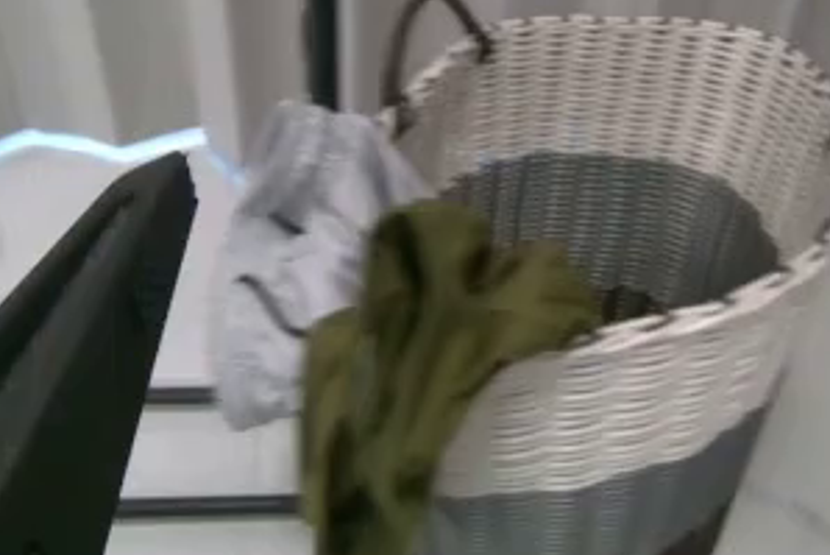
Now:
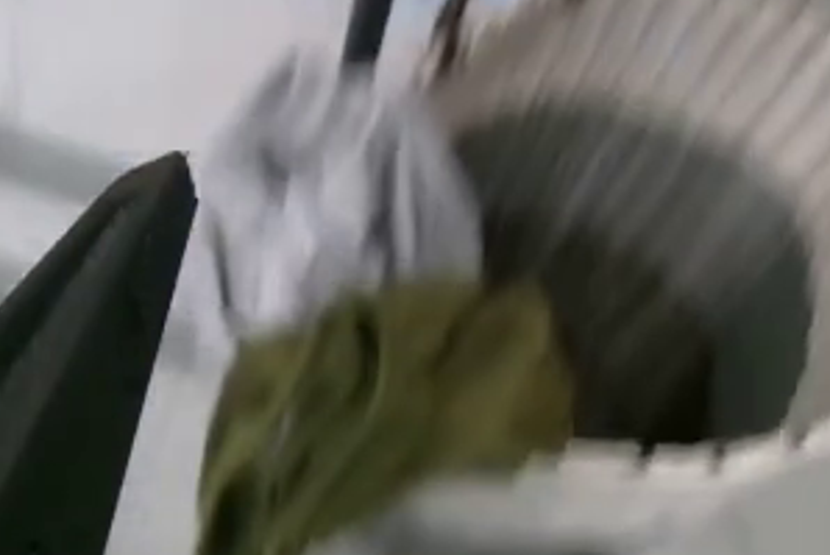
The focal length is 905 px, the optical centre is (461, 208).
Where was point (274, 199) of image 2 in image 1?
[297, 229]
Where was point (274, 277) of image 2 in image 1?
[317, 285]
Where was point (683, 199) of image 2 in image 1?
[640, 215]
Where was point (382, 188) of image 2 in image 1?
[383, 189]
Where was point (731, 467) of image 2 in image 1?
[745, 303]
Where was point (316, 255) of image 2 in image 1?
[346, 255]
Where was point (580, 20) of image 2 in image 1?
[497, 74]
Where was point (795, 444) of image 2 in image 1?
[790, 273]
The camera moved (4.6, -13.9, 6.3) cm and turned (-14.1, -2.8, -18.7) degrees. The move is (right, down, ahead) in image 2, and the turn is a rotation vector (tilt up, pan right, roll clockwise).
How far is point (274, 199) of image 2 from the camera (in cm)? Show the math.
In image 1: (297, 229)
Lens distortion: small
Corrected for the turn = (297, 229) rotated by (14.1, 2.8, 18.7) degrees = (376, -41)
Shift in y = -41 − 199 = -240 px
Pixels from centre = -41 − 208 = -249 px
Depth = (focal length × move down − pixels from centre × move ahead) ÷ shift = (905 × (-13.9) − (-249) × 6.3) ÷ (-240) = (-12579.5 − (-1568.7)) ÷ (-240) = -11010.8 ÷ (-240) = 45.9 cm
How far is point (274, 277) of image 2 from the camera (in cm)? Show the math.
In image 1: (317, 285)
Lens distortion: small
Corrected for the turn = (317, 285) rotated by (14.1, 2.8, 18.7) degrees = (379, 21)
Shift in y = 21 − 277 = -256 px
Pixels from centre = 21 − 208 = -187 px
Depth = (focal length × move down − pixels from centre × move ahead) ÷ shift = (905 × (-13.9) − (-187) × 6.3) ÷ (-256) = (-12579.5 − (-1178.1)) ÷ (-256) = -11401.4 ÷ (-256) = 44.5 cm
